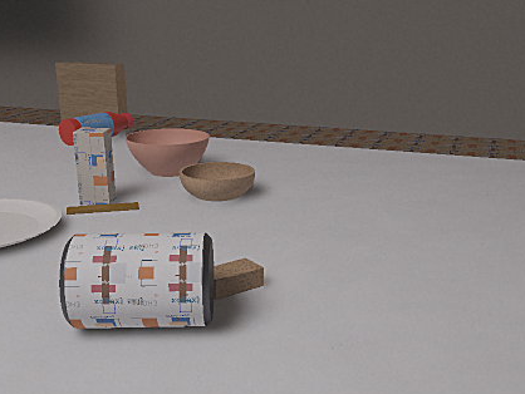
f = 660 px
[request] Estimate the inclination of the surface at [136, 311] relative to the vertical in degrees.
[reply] Around 17 deg.
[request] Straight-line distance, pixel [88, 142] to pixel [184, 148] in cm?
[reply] Around 16 centimeters.
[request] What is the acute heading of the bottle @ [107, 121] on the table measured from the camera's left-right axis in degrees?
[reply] Around 56 deg.
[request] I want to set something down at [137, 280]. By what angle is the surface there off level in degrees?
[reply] Around 67 deg.
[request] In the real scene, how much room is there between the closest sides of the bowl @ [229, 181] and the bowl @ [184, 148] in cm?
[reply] Around 4 centimeters.
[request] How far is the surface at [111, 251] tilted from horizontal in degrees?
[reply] Around 30 deg.
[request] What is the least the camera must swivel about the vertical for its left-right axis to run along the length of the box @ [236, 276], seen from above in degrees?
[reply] Around 35 deg.
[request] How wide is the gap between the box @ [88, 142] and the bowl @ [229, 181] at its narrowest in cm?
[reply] Around 8 centimeters.
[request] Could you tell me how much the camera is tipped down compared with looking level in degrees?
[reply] Around 17 deg.
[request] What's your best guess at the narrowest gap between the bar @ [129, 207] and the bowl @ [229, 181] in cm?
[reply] Around 6 centimeters.
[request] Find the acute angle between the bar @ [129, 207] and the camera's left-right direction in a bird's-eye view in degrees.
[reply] Around 13 deg.
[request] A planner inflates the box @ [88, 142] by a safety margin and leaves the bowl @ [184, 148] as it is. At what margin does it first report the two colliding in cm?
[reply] Around 9 centimeters.
